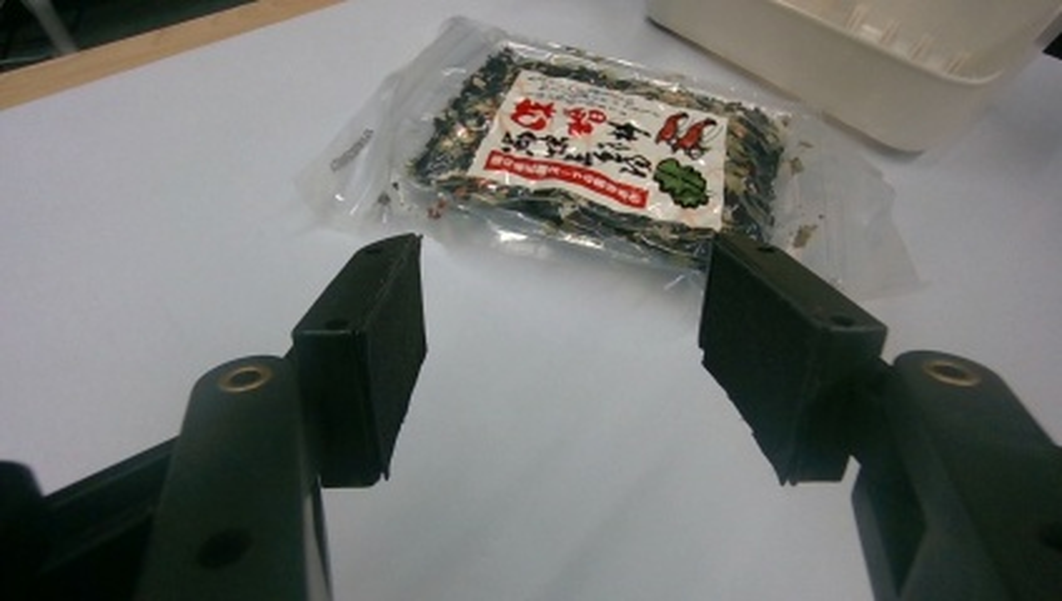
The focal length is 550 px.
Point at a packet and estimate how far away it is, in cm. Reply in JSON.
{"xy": [532, 136], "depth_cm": 27.0}
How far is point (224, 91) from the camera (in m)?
0.301
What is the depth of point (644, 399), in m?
0.206
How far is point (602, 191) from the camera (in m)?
0.248
